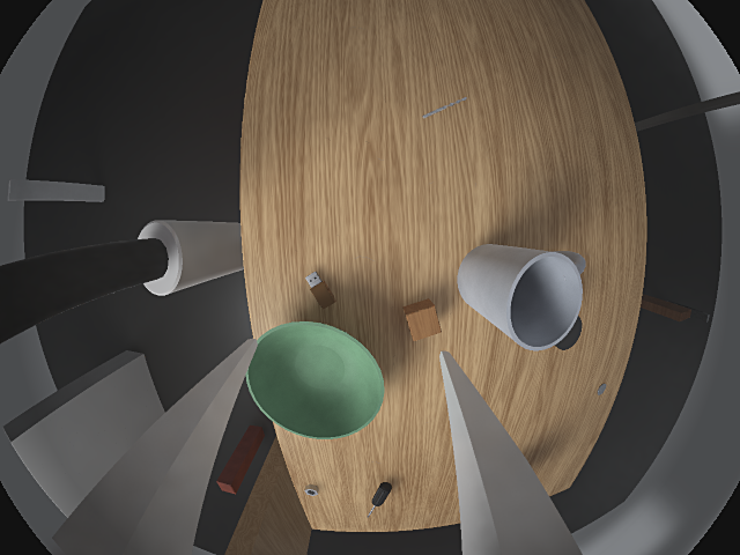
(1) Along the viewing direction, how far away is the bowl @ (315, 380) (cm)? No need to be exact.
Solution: Approximately 27 cm.
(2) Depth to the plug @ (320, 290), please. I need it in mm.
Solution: The camera is 251 mm from the plug @ (320, 290).
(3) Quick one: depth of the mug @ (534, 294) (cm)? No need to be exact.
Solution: Roughly 21 cm from the viewpoint.
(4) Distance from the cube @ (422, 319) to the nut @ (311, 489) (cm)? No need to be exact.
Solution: Around 32 cm.
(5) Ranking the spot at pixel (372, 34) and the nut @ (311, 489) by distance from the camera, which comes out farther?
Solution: The nut @ (311, 489) sits farther back.
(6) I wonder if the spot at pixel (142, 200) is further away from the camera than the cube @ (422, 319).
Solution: yes
